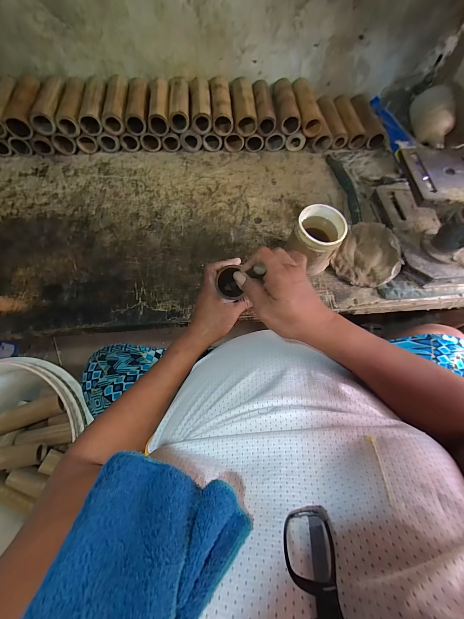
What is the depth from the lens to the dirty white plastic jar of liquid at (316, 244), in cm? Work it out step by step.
Opposite edges: (343, 216), (307, 274)
True size parallel to the image plane ~ 14.6 cm
Apparent size = sqrt((343 - 307)**2 + (274 - 216)**2) = 68 px
Focal length ~ 270 px
Depth = focal length * true size / apparent size = 270 * 14.6 / 68 = 58.0 cm
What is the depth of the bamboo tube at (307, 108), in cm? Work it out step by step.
Opposite edges: (301, 78), (314, 137)
True size parallel to the image plane ~ 17.1 cm
Apparent size = sqrt((314 - 301)**2 + (137 - 78)**2) = 60 px
Depth = focal length * true size / apparent size = 270 * 17.1 / 60 = 77.0 cm
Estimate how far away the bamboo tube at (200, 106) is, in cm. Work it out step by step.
Opposite edges: (199, 77), (201, 135)
True size parallel to the image plane ~ 15.4 cm
Apparent size = sqrt((201 - 199)**2 + (135 - 77)**2) = 58 px
Depth = focal length * true size / apparent size = 270 * 15.4 / 58 = 71.7 cm
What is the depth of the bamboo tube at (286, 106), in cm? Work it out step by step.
Opposite edges: (281, 78), (291, 134)
True size parallel to the image plane ~ 15.8 cm
Apparent size = sqrt((291 - 281)**2 + (134 - 78)**2) = 57 px
Depth = focal length * true size / apparent size = 270 * 15.8 / 57 = 74.8 cm
